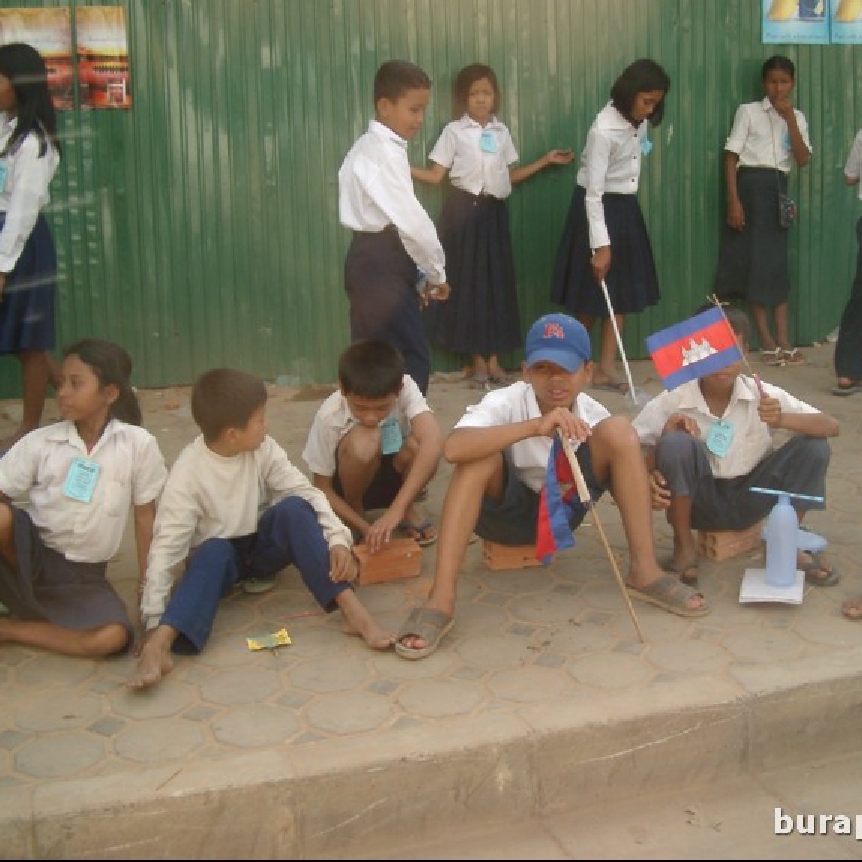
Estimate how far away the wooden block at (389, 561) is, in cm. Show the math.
Edge pixels: (359, 566), (422, 554)
True size ≈ 22.5 cm
Size in the image = √((422 − 359)² + (566 − 554)²) = 64 px
Focal length ≈ 1340 px
Distance = focal length × true size ÷ size in the image = 1340 × 22.5 ÷ 64 = 471.1 cm
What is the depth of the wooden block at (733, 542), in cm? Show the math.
Edge pixels: (698, 548), (761, 539)
True size ≈ 23.3 cm
Size in the image = √((761 − 698)² + (548 − 539)²) = 64 px
Distance = focal length × true size ÷ size in the image = 1340 × 23.3 ÷ 64 = 487.8 cm
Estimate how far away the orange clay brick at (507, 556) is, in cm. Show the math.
Edge pixels: (482, 557), (540, 562)
True size ≈ 21.0 cm
Size in the image = √((540 − 482)² + (562 − 557)²) = 58 px
Distance = focal length × true size ÷ size in the image = 1340 × 21.0 ÷ 58 = 485.2 cm
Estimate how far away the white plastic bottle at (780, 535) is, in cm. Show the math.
Edge pixels: (781, 494), (780, 587)
True size ≈ 31.0 cm
Size in the image = √((781 − 780)² + (587 − 494)²) = 93 px
Distance = focal length × true size ÷ size in the image = 1340 × 31.0 ÷ 93 = 446.7 cm
